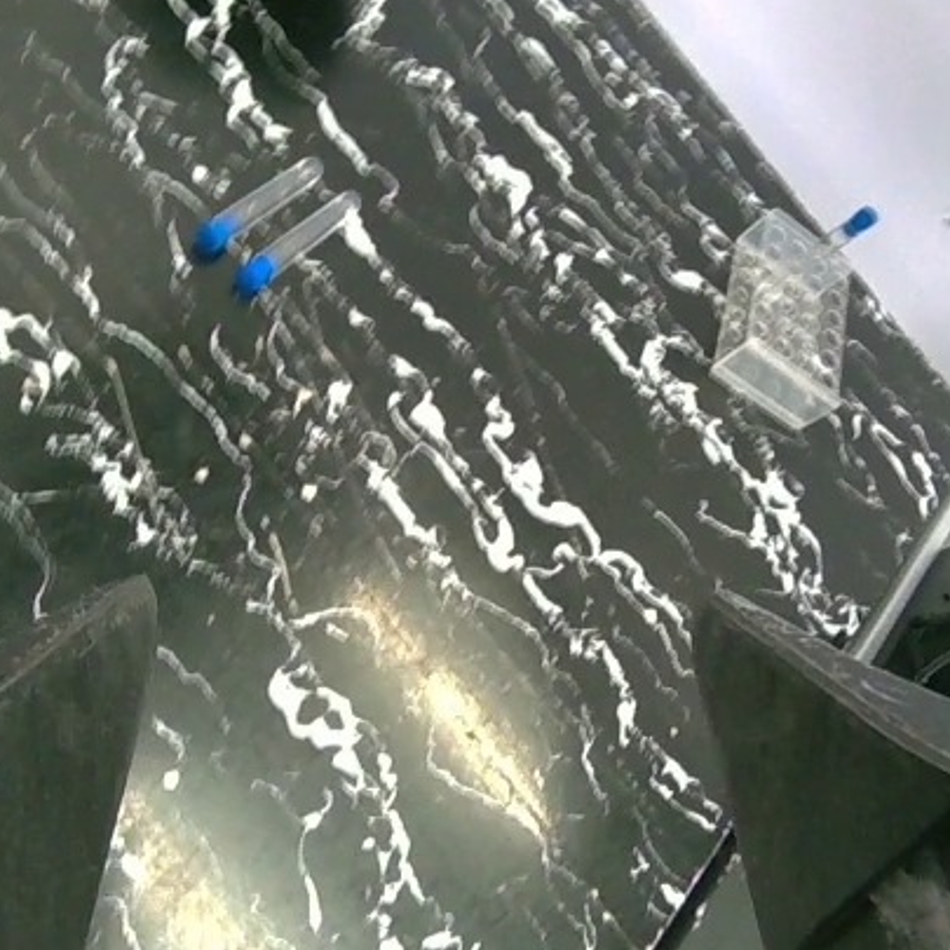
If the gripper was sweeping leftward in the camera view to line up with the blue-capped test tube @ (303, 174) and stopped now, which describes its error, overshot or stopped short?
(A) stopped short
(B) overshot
A
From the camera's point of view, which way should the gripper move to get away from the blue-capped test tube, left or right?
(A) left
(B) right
B
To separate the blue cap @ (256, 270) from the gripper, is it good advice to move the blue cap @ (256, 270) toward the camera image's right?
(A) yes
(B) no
B
